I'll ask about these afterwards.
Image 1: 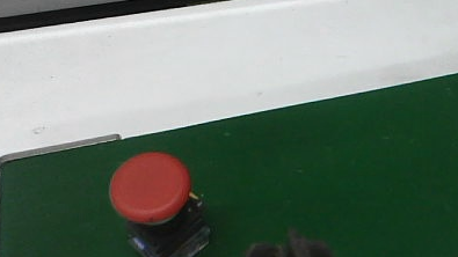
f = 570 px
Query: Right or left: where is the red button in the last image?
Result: left
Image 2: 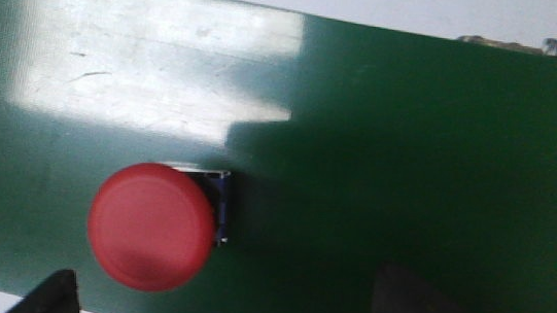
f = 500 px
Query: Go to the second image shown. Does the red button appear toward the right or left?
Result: left
